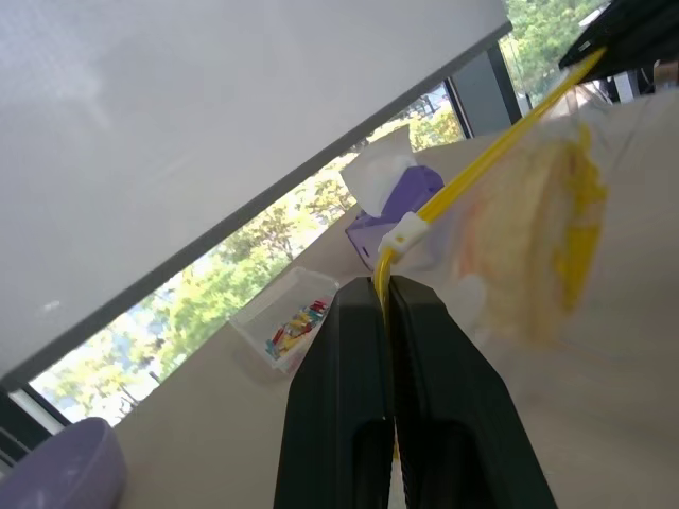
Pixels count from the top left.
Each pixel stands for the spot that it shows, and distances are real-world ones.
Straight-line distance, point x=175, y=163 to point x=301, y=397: 0.708m.
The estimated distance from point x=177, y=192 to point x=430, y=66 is 0.713m.
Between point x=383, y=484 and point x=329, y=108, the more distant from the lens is point x=329, y=108.
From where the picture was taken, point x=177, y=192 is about 0.700m away.
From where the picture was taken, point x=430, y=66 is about 1.050m away.
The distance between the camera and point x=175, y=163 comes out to 0.696m.
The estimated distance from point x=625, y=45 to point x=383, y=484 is 0.228m.
